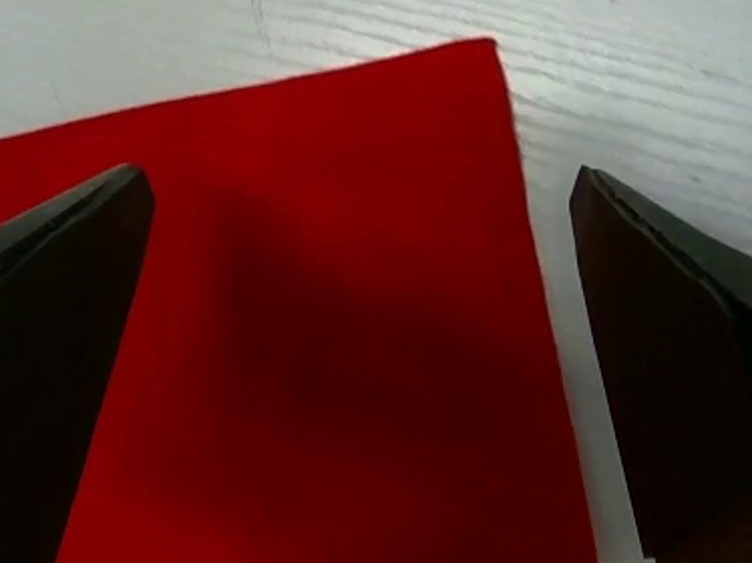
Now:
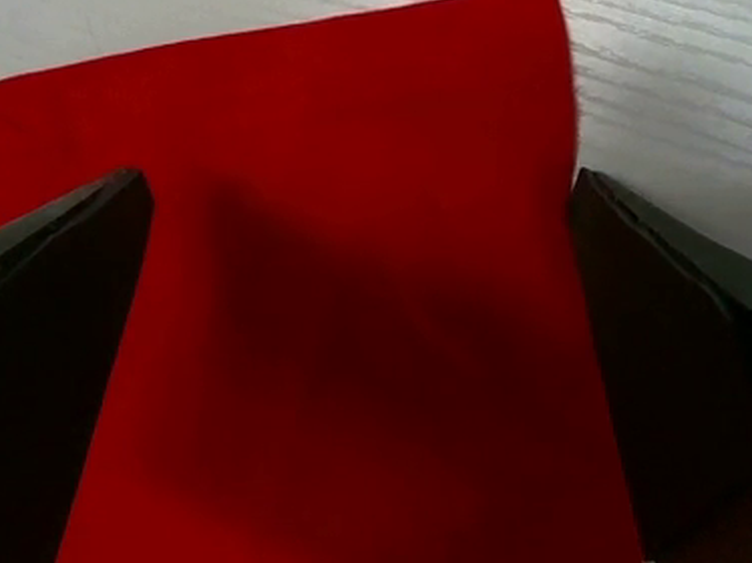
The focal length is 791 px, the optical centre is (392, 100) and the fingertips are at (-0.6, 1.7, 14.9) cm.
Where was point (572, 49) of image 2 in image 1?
[511, 99]
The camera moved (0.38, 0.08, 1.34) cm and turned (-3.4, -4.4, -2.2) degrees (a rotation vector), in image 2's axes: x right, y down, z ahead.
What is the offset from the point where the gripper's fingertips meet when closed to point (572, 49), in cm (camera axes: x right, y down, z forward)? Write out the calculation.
Match in image 1: (511, 99)
Lens distortion: small
With the camera's turn undone = (511, 99) rotated by (3.4, 4.4, 2.2) degrees = (575, 57)
Shift in y = 57 - 49 = 8 px, too small to triangulate
Depth by eye ≈ 15.1 cm
Right of the camera = (x - centre x) * depth / focal length = (572 - 392) * 15.1 / 791 = 3.4 cm
Down from the camera = (y - centre y) * depth / focal length = (49 - 100) * 15.1 / 791 = -1.0 cm
From the fingertips = (right, down, depth) - fingertips = (3.4, -1.0, 15.1) - (-0.6, 1.7, 14.9) = (4.0, -2.7, 0.2) cm
Between the fingers? no
